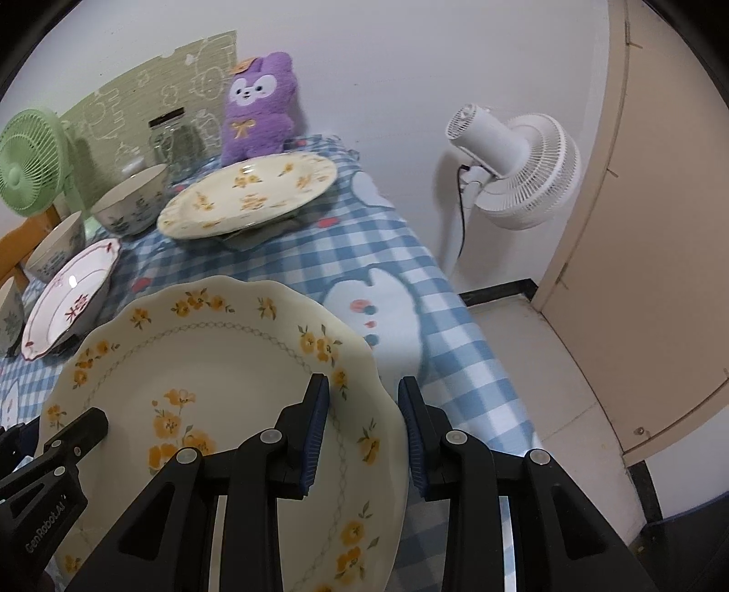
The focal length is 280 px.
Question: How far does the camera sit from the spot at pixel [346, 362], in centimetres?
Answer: 12.4 centimetres

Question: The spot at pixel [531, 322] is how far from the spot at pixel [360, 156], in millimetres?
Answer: 989 millimetres

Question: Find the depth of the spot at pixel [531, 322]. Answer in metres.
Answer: 1.079 metres

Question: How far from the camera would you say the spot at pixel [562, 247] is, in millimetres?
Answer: 893 millimetres

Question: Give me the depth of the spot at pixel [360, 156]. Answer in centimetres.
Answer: 56.7 centimetres

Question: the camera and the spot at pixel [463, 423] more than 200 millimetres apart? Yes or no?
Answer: no

